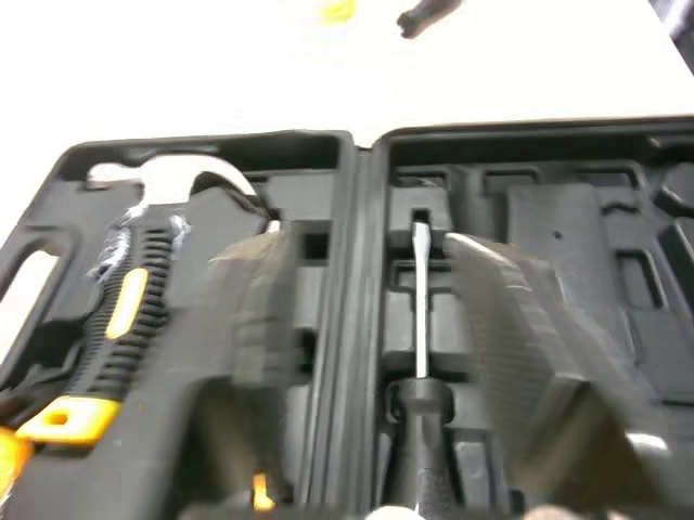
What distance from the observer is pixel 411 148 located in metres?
0.225

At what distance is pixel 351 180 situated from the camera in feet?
0.716

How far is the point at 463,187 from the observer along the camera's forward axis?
221mm

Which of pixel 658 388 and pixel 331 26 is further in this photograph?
pixel 331 26

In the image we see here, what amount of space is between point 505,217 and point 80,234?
0.704ft

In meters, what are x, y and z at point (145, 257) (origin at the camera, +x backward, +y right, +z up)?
(-0.192, -0.091, 0.001)

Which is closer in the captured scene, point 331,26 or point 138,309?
point 138,309

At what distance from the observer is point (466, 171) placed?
0.227 metres

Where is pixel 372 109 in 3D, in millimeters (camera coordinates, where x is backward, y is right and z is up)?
(-307, 18, 108)

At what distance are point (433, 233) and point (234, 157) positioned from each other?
120 millimetres

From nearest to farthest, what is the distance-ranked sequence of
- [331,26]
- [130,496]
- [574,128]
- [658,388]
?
1. [130,496]
2. [658,388]
3. [574,128]
4. [331,26]

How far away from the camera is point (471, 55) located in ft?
1.061

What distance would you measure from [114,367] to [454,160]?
18.5 centimetres

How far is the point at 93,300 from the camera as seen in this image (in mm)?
191

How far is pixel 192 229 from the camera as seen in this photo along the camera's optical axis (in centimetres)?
20.3

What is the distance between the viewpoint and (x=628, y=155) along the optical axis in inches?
8.36

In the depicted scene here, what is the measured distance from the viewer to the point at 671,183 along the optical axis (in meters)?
0.198

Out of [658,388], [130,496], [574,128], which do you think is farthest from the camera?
[574,128]

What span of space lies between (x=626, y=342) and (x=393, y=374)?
93 millimetres

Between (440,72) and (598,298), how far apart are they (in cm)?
21.2

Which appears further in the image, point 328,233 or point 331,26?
point 331,26

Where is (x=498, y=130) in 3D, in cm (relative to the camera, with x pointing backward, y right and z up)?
(-21.4, 7.6, 6.5)

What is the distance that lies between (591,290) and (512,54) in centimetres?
21.3
